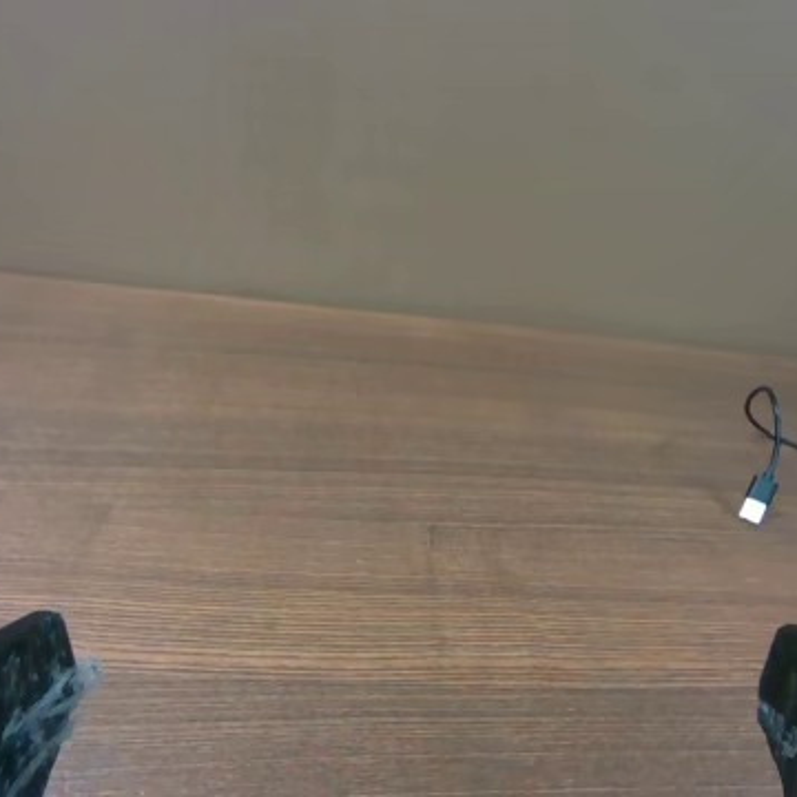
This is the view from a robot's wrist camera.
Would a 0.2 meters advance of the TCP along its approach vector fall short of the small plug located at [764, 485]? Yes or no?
yes
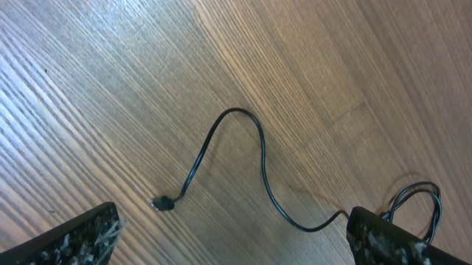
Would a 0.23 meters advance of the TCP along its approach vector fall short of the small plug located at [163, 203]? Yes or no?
no
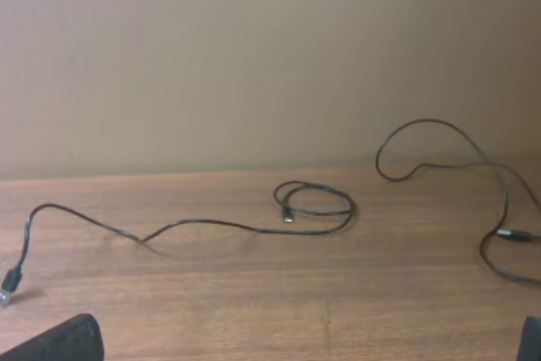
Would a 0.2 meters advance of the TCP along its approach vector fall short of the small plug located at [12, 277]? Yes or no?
yes
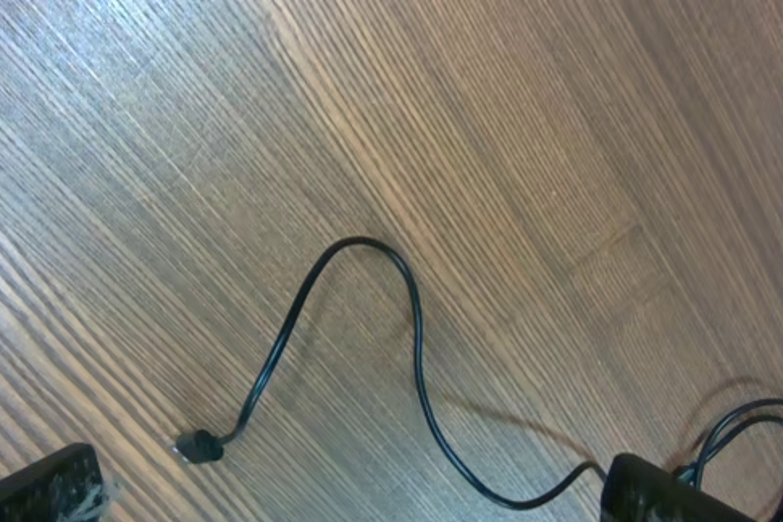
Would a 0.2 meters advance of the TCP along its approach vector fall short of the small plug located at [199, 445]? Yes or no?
no
